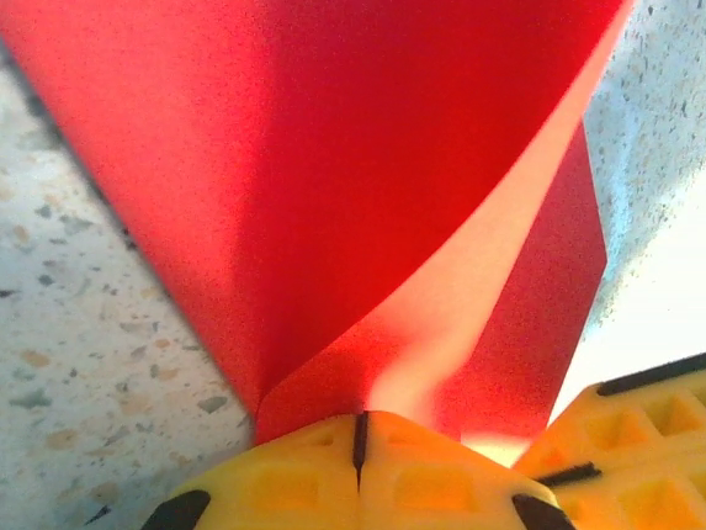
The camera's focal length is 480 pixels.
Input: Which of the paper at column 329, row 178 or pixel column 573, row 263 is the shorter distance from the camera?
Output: paper at column 329, row 178
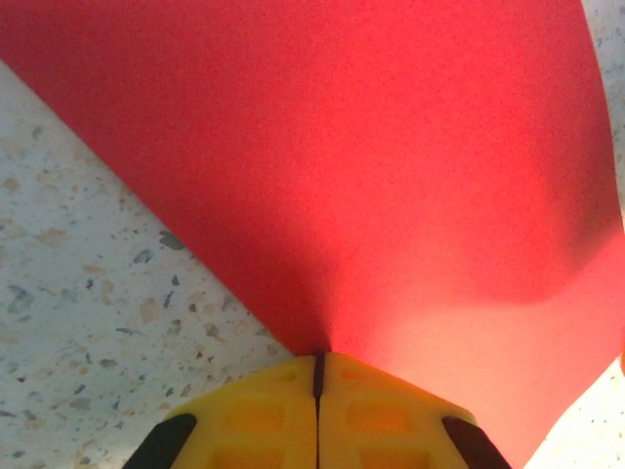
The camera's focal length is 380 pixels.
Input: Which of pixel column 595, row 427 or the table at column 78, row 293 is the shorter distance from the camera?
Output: table at column 78, row 293
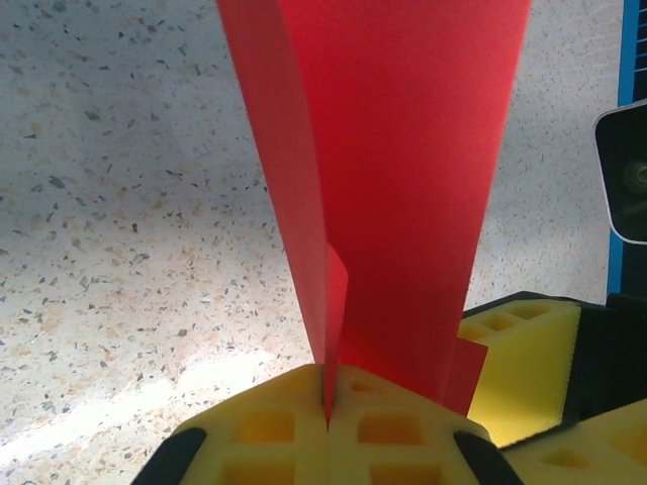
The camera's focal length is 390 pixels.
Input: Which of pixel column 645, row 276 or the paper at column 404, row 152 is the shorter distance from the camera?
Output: paper at column 404, row 152
